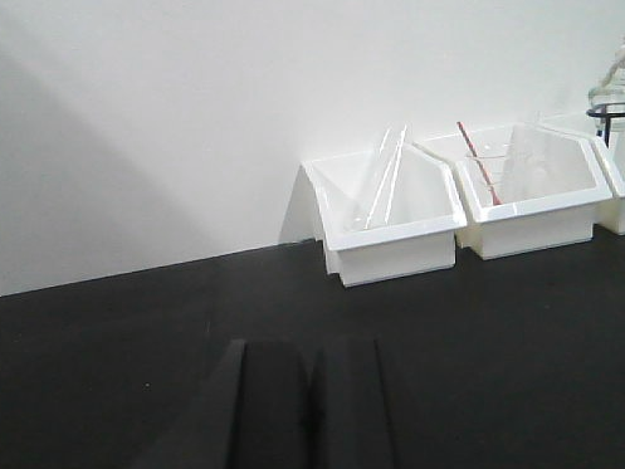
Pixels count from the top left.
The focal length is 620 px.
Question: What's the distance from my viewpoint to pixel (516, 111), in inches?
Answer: Depth: 34.4 inches.

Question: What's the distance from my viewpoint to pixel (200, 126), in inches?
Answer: Depth: 32.5 inches.

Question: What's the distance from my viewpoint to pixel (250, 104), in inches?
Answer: Depth: 32.5 inches.

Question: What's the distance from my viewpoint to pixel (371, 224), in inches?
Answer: Depth: 32.8 inches.

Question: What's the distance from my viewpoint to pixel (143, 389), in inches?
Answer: Depth: 21.4 inches.

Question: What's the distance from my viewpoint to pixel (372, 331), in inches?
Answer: Depth: 22.8 inches.

